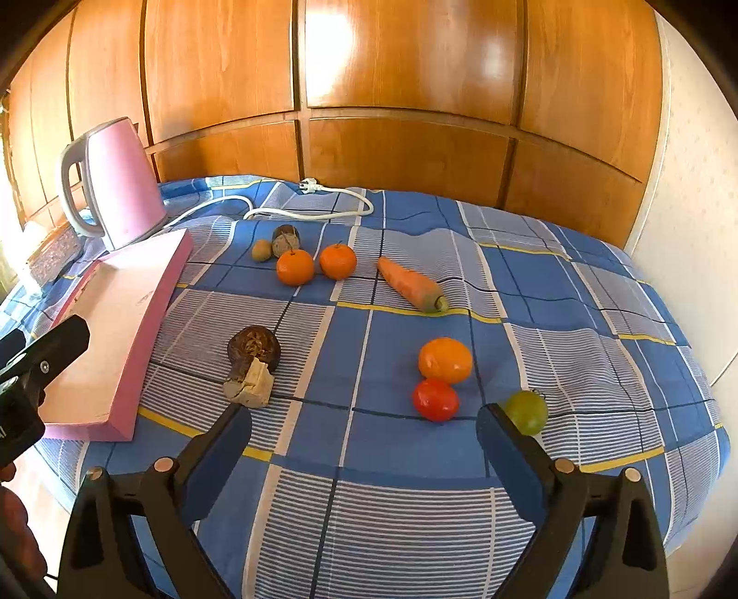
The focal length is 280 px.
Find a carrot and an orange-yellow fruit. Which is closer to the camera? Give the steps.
Carrot: at (413, 285), depth ≈ 25.5 cm
Orange-yellow fruit: at (444, 358), depth ≈ 18.8 cm
Comparison: 18.8 < 25.5
Closer to the camera: orange-yellow fruit
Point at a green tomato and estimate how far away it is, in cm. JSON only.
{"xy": [526, 408], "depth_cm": 15.5}
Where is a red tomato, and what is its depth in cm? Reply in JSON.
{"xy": [434, 398], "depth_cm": 17.1}
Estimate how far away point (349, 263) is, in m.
0.28
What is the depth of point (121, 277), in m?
0.30
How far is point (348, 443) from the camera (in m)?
0.17
